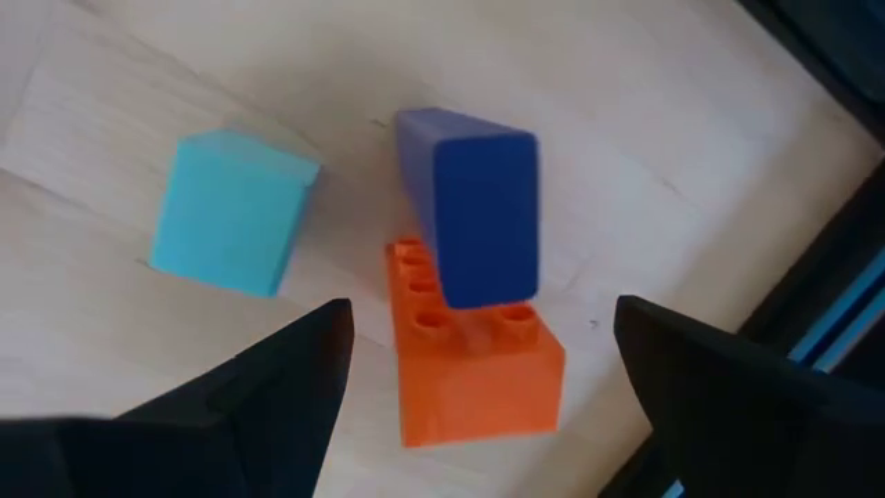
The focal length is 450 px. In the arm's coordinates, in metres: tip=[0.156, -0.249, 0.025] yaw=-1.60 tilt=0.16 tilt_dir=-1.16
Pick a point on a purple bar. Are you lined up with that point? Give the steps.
Purple bar: pixel (470, 206)
Spot straight below the gripper: (484, 321)
Offset right in the image: about -0.012 m
Offset up in the image: about 0.037 m
Image right, in the arm's axes = (cos(yaw), sin(yaw)) = (cos(-1.60), sin(-1.60)) = (-0.029, -1.000)
Image up, in the arm's axes = (-sin(yaw), cos(yaw)) = (1.000, -0.029)
Move = offset right * image right + offset up * image up = -0.012 * (-0.029, -1.000) + 0.037 * (1.000, -0.029) = (0.037, 0.011) m
New position = tip + move = (0.156, -0.249) + (0.037, 0.011) = (0.193, -0.238) m
Length of the move = sqrt(0.037^2 + 0.011^2) = 0.039 m
Lined up (within 0.02 m)? 0.039 >= 0.02, so no
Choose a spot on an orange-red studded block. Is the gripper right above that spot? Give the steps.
Orange-red studded block: pixel (470, 347)
Spot straight below the gripper: (484, 321)
Offset right in the image: about -0.008 m
Offset up in the image: about 0.007 m (as if seen from straight overhead; perspective puts the point's pixel below the landing spot)
Image right, in the arm's axes = (cos(yaw), sin(yaw)) = (cos(-1.60), sin(-1.60)) = (-0.029, -1.000)
Image up, in the arm's axes = (-sin(yaw), cos(yaw)) = (1.000, -0.029)
Move = offset right * image right + offset up * image up = -0.008 * (-0.029, -1.000) + 0.007 * (1.000, -0.029) = (0.007, 0.008) m
New position = tip + move = (0.156, -0.249) + (0.007, 0.008) = (0.163, -0.241) m
Length of the move = sqrt(0.007^2 + 0.008^2) = 0.011 m
Lined up (within 0.02 m)? 0.011 < 0.02, so yes
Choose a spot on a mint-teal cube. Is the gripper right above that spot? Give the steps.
Mint-teal cube: pixel (228, 210)
Spot straight below the gripper: (484, 321)
Offset right in the image: about -0.055 m
Offset up in the image: about 0.028 m
Image right, in the arm's axes = (cos(yaw), sin(yaw)) = (cos(-1.60), sin(-1.60)) = (-0.029, -1.000)
Image up, in the arm's axes = (-sin(yaw), cos(yaw)) = (1.000, -0.029)
Move = offset right * image right + offset up * image up = -0.055 * (-0.029, -1.000) + 0.028 * (1.000, -0.029) = (0.030, 0.054) m
New position = tip + move = (0.156, -0.249) + (0.030, 0.054) = (0.186, -0.195) m
Length of the move = sqrt(0.030^2 + 0.054^2) = 0.062 m
Lined up (within 0.02 m)? 0.062 >= 0.02, so no
